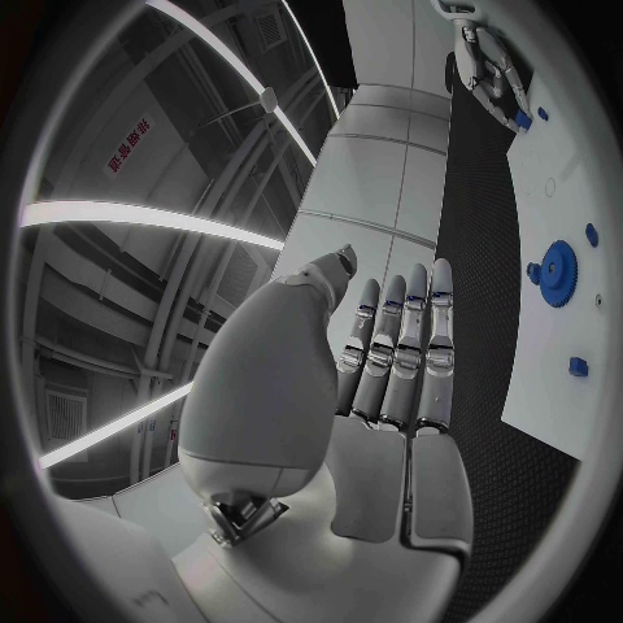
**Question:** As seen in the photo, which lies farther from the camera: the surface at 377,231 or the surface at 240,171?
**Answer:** surface at 240,171

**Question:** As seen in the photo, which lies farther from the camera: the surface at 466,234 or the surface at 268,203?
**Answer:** surface at 268,203

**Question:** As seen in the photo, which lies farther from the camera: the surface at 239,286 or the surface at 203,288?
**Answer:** surface at 239,286

